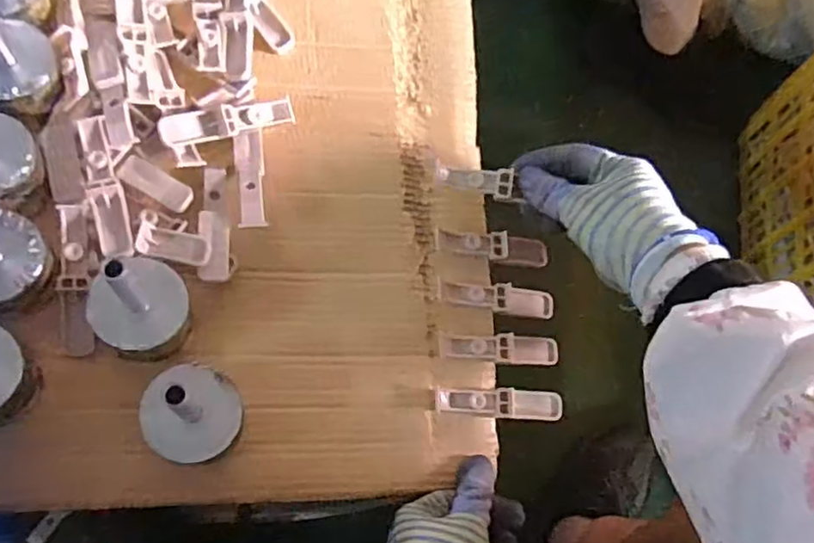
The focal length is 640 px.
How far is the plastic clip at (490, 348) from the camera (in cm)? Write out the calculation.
Edge pixels: (437, 344), (559, 352)
True size ~ 9.1 cm
Size in pixels = sqrt((559 - 437)**2 + (352 - 344)**2) = 122 px
Distance = focal length * true size / size in pixels = 640 * 9.1 / 122 = 47.7 cm
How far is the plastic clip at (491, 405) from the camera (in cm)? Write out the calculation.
Edge pixels: (435, 397), (563, 409)
True size ~ 9.5 cm
Size in pixels = sqrt((563 - 435)**2 + (409 - 397)**2) = 129 px
Distance = focal length * true size / size in pixels = 640 * 9.5 / 129 = 47.1 cm
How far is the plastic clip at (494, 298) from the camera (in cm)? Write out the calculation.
Edge pixels: (435, 288), (553, 307)
True size ~ 9.1 cm
Size in pixels = sqrt((553 - 435)**2 + (307 - 288)**2) = 120 px
Distance = focal length * true size / size in pixels = 640 * 9.1 / 120 = 48.5 cm
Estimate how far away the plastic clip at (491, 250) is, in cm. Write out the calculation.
Edge pixels: (436, 237), (548, 255)
True size ~ 8.7 cm
Size in pixels = sqrt((548 - 436)**2 + (255 - 237)**2) = 113 px
Distance = focal length * true size / size in pixels = 640 * 8.7 / 113 = 49.3 cm
